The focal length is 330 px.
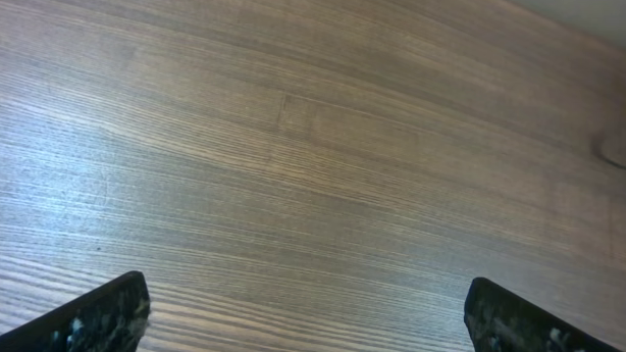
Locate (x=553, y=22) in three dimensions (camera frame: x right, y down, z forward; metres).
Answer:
(0.405, -0.258, 0.552)

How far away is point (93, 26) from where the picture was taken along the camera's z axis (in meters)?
0.341

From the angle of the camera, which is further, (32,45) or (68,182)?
(32,45)

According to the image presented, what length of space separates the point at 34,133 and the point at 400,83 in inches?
15.78

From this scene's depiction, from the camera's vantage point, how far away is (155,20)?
0.361 metres

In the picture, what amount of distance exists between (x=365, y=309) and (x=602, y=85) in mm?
552

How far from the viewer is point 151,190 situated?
0.314 meters

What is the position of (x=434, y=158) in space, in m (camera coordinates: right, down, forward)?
(0.152, -0.022, 0.411)

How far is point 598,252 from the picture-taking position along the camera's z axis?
1.451 ft

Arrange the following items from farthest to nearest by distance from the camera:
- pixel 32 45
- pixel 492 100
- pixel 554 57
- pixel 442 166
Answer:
1. pixel 554 57
2. pixel 492 100
3. pixel 442 166
4. pixel 32 45

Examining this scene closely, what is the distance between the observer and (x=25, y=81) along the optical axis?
0.309 metres

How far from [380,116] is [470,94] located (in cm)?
15.1

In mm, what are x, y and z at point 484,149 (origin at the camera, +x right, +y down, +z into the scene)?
(228, -35, 437)

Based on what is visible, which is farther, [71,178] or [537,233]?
[537,233]

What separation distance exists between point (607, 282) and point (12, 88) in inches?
28.20

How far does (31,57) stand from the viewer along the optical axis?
0.316m

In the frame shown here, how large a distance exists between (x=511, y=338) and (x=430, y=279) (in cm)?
31.2

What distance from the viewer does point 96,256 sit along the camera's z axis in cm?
28.7

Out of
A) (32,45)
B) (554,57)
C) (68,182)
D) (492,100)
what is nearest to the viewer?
(68,182)

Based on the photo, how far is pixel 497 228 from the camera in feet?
1.341

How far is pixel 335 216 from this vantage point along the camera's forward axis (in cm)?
35.6

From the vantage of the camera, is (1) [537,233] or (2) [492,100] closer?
(1) [537,233]

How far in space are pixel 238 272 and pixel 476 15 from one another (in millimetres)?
506
